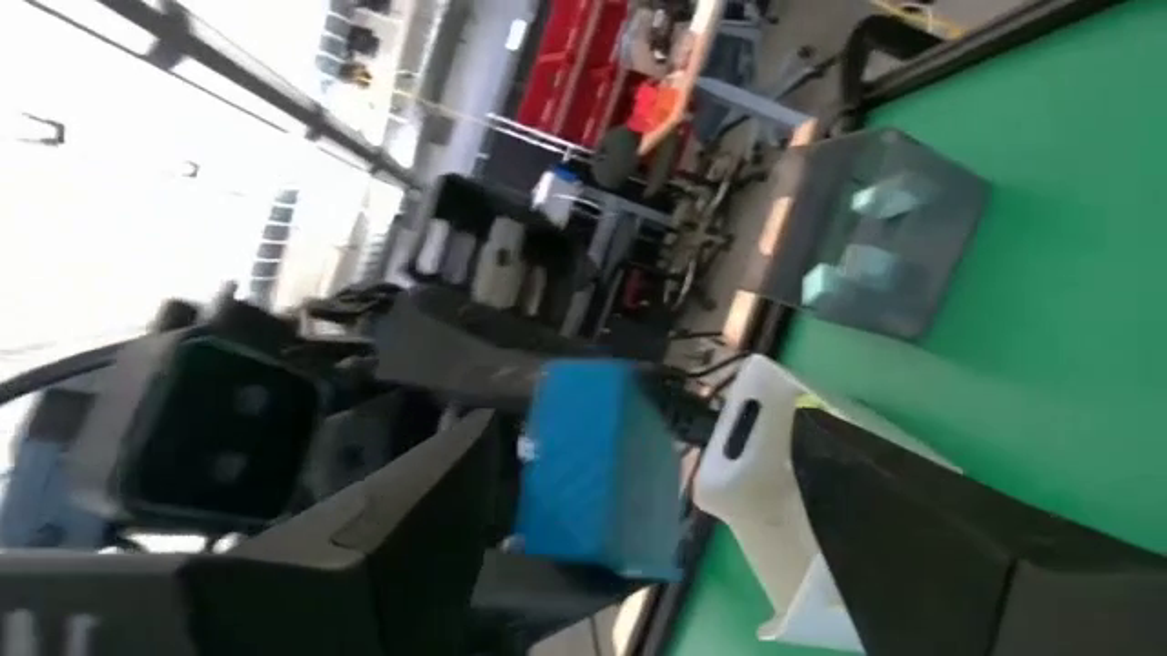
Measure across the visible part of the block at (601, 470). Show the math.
True size ≈ 3.3 cm
Edge pixels: (596, 564), (607, 360)
Size in pixels = sqrt((607 - 596)^2 + (564 - 360)^2) = 204 px
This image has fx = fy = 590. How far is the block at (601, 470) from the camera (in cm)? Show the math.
Depth = focal length * true size / size in pixels = 590 * 3.3 / 204 = 9.5 cm
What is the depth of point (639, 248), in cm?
381.9
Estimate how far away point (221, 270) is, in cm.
344.1
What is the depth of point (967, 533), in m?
0.063
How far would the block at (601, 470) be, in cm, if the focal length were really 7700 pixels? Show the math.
Depth = focal length * true size / size in pixels = 7700 * 3.3 / 204 = 124.6 cm
